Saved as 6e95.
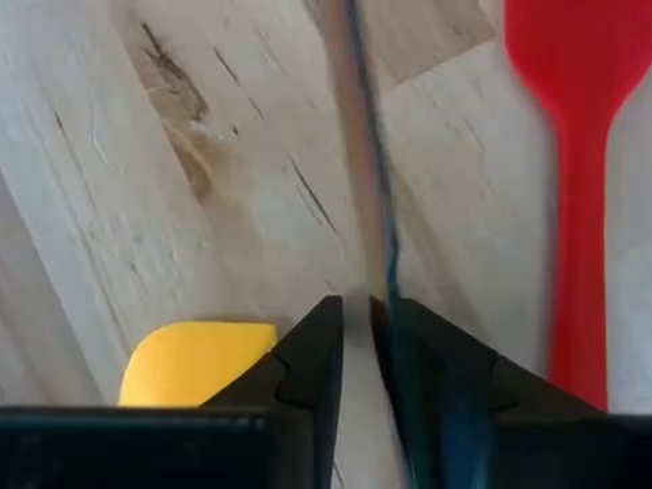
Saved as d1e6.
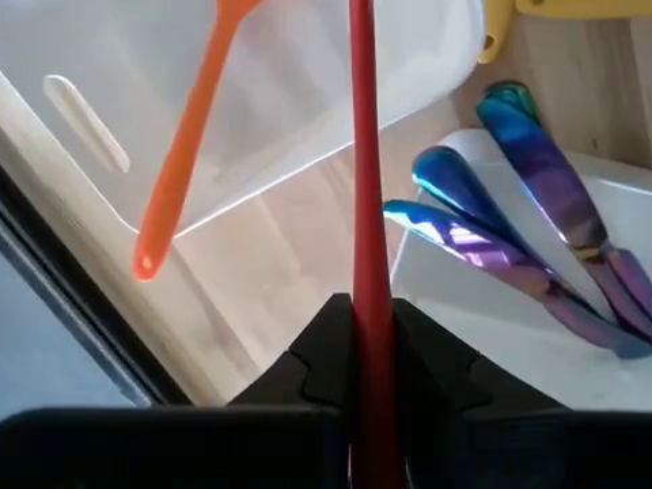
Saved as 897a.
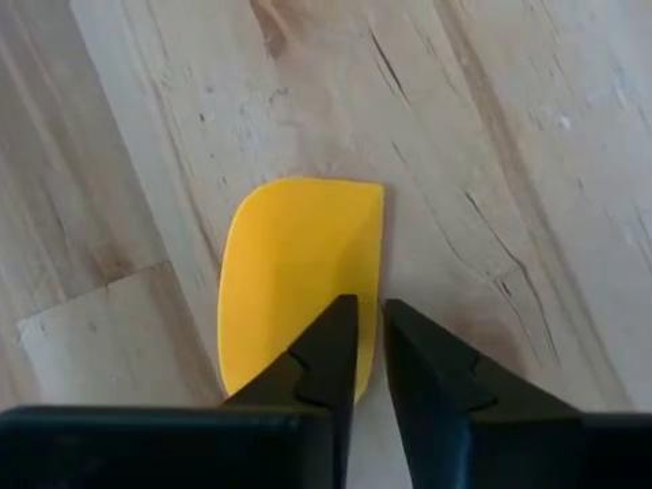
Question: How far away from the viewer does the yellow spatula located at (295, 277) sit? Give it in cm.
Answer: 10.0 cm

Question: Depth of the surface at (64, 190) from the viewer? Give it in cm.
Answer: 11.1 cm

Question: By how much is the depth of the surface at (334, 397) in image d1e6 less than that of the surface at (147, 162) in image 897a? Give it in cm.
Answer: 4.9 cm

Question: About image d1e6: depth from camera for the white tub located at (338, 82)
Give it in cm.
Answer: 25.3 cm

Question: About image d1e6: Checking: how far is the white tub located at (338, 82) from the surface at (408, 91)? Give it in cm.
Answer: 4.1 cm

